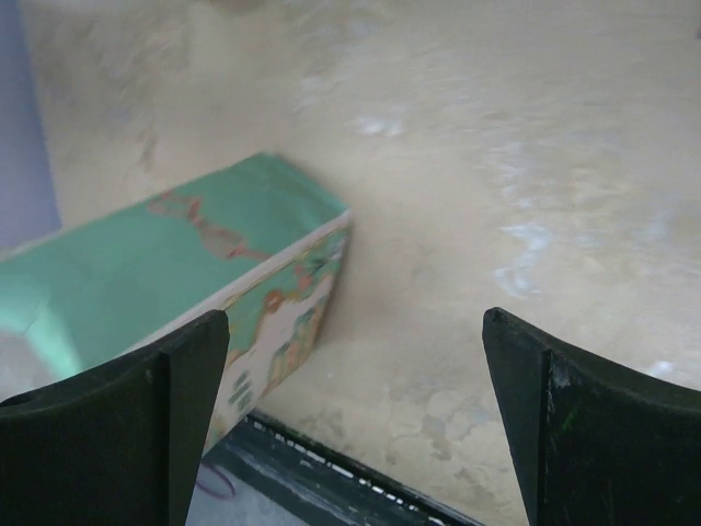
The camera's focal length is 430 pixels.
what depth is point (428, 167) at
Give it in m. 0.343m.
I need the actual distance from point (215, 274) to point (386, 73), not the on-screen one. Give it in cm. 20.6cm.
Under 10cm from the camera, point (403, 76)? No.
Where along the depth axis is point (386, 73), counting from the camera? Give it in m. 0.342m.
